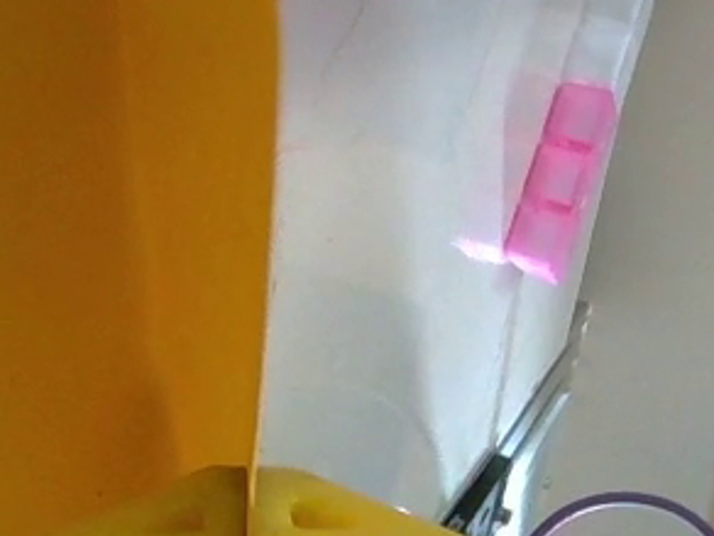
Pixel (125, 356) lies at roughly 16.7 cm from the camera.
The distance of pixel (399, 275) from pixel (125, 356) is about 15.6 cm.
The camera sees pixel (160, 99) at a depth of 14.0 cm.
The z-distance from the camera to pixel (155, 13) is 13.3 cm.
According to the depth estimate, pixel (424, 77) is 28.0 cm from the camera.
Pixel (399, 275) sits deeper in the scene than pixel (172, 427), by 13.3 cm.
